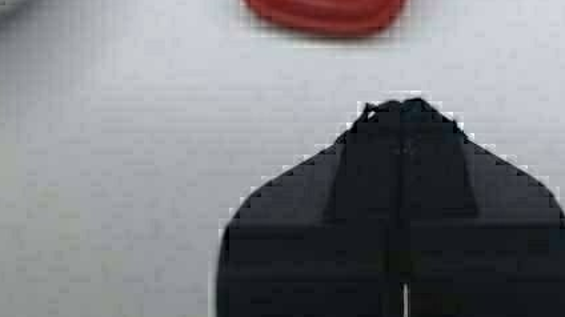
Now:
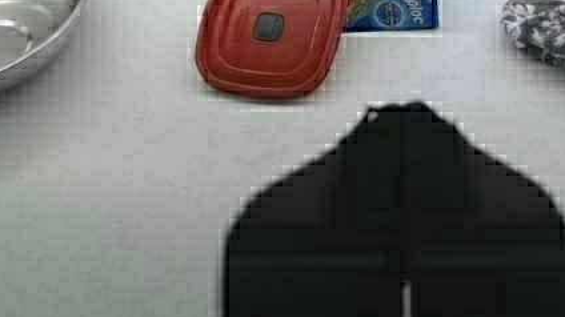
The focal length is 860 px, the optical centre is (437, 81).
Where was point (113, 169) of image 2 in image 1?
[140, 134]
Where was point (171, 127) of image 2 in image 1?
[209, 74]
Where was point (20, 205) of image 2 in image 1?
[28, 182]
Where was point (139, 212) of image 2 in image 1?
[174, 199]
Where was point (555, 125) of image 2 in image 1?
out of view
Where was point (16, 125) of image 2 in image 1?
[18, 64]
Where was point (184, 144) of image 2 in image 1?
[226, 101]
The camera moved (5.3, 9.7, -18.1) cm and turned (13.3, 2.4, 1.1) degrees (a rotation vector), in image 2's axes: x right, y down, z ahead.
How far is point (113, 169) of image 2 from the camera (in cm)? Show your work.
In image 1: (140, 134)
Lens distortion: small
With the camera's turn undone = (140, 134) rotated by (-13.3, -2.4, -1.1) degrees = (88, 350)
Disparity in y = 350 − 169 = 181 px
Pixels from centre = 350 − 81 = 269 px
Depth = (focal length × move down − pixels from centre × move ahead) ÷ disparity = (860 × 9.7 − 269 × (-18.1)) ÷ 181 = (8342 − (-4868.9)) ÷ 181 = 13210.9 ÷ 181 = 73.0 cm
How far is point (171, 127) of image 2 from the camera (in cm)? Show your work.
In image 1: (209, 74)
Lens distortion: small
With the camera's turn undone = (209, 74) rotated by (-13.3, -2.4, -1.1) degrees = (165, 283)
Disparity in y = 283 − 127 = 156 px
Pixels from centre = 283 − 81 = 202 px
Depth = (focal length × move down − pixels from centre × move ahead) ÷ disparity = (860 × 9.7 − 202 × (-18.1)) ÷ 156 = (8342 − (-3656.2)) ÷ 156 = 11998.2 ÷ 156 = 76.9 cm
